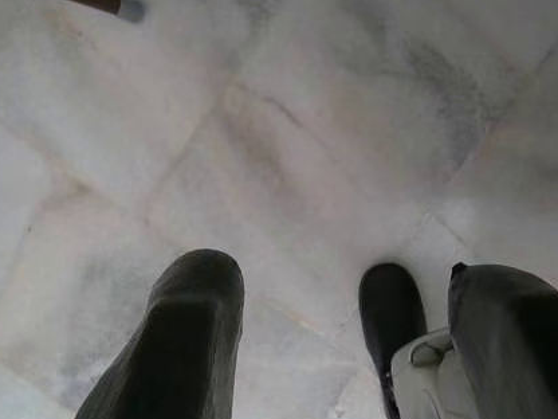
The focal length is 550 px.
[INFO] the spot at (278, 210) distance from viewpoint: 667 millimetres
[INFO] floor in frame: 1
